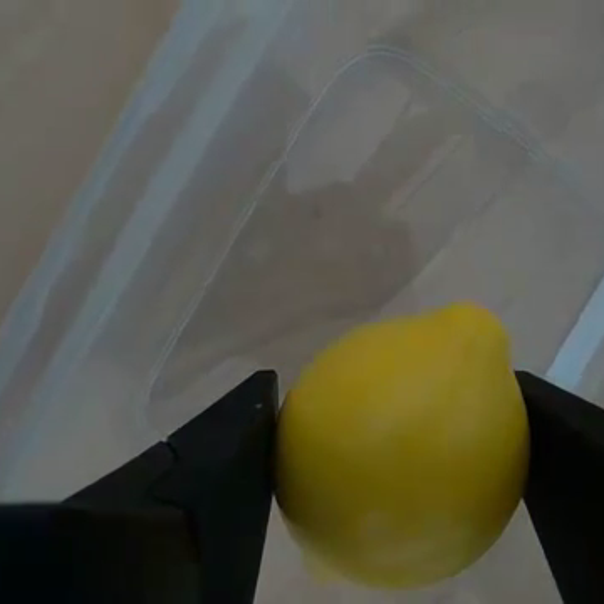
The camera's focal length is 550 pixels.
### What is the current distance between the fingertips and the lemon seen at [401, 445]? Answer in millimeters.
approx 26 mm

